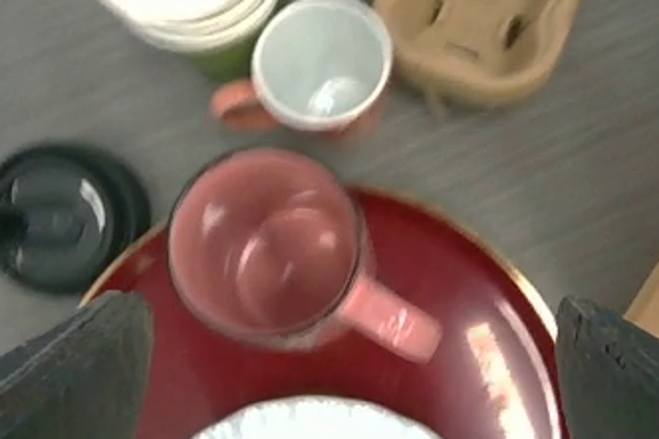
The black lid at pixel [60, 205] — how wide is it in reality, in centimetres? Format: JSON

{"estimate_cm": 8.6}

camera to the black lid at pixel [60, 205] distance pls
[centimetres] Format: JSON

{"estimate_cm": 42.7}

